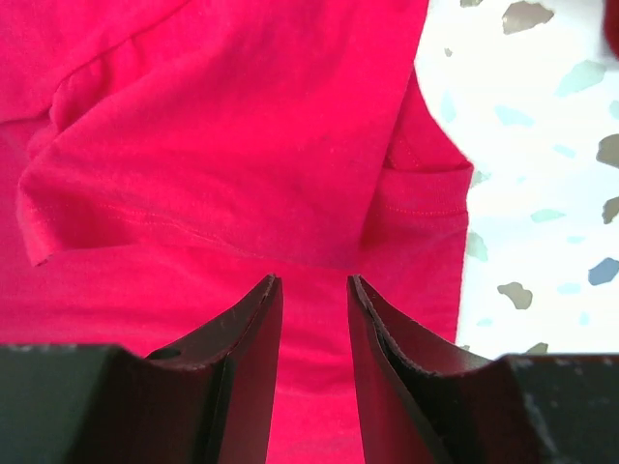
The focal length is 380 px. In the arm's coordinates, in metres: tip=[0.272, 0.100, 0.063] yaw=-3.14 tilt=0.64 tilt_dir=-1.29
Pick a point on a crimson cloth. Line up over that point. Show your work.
Crimson cloth: at (198, 147)
Spot straight below the gripper: (330, 253)
Offset right in the picture ≈ -0.065 m
Offset up in the picture ≈ 0.051 m
Picture right, in the arm's axes = (cos(yaw), sin(yaw)) = (cos(-3.14), sin(-3.14)) = (-1.000, -0.002)
Picture up, in the arm's axes = (-sin(yaw), cos(yaw)) = (0.002, -1.000)
Move = offset right × picture right + offset up × picture up = -0.065 × (-1.000, -0.002) + 0.051 × (0.002, -1.000) = (0.065, -0.051) m
Goal = tip + move = (0.272, 0.100) + (0.065, -0.051) = (0.337, 0.049) m
Length of the move = √(0.065² + (-0.051)²) = 0.083 m
Lined up already (within 0.02 m)? 0.083 ≥ 0.02, so no
